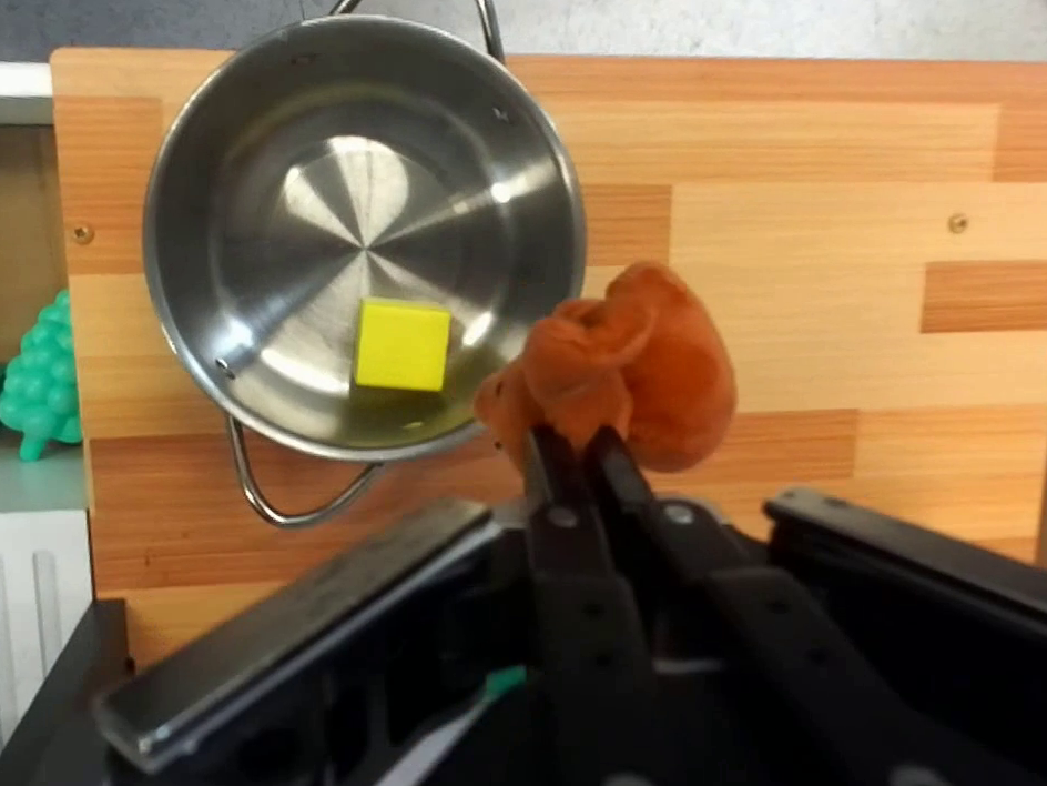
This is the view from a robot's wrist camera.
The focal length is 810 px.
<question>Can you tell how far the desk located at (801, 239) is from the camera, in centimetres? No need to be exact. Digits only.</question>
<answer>32</answer>
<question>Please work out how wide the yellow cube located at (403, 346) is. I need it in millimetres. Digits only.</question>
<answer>32</answer>
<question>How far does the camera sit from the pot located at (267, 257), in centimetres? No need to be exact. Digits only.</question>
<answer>30</answer>
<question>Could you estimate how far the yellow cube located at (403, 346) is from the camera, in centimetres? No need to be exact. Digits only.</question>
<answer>28</answer>
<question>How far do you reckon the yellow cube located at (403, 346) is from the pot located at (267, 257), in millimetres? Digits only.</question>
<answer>63</answer>
